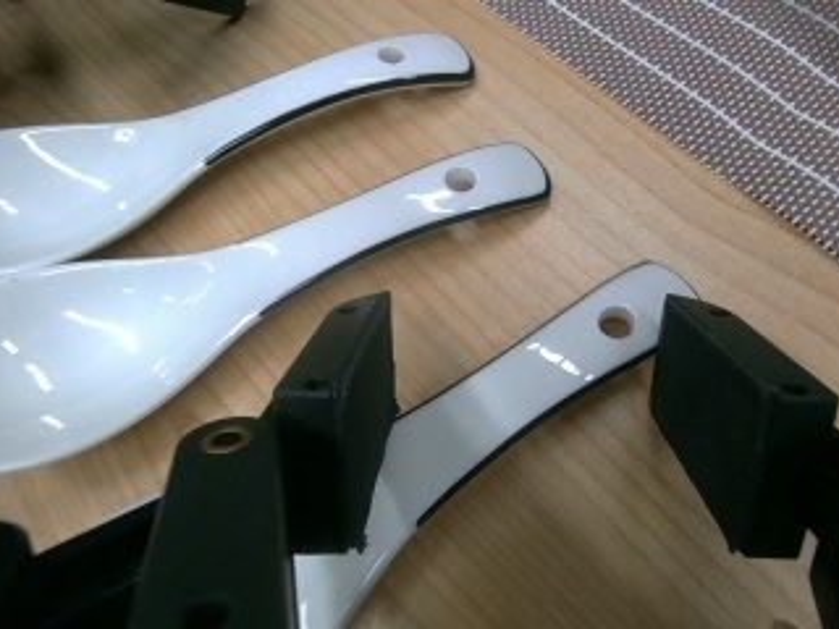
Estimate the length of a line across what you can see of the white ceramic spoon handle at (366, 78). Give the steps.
True size: about 6.8 cm
Endpoints: (195, 132), (462, 48)
Size in pixels = sqrt((462 - 195)^2 + (132 - 48)^2) = 280 px
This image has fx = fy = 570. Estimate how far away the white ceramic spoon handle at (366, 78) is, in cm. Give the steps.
Depth = focal length * true size / size in pixels = 570 * 6.8 / 280 = 13.8 cm
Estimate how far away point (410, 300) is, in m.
0.12
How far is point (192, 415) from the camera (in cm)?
11.9
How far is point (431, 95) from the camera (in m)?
0.14
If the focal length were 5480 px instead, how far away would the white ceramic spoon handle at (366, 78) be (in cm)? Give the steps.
Depth = focal length * true size / size in pixels = 5480 * 6.8 / 280 = 133.1 cm
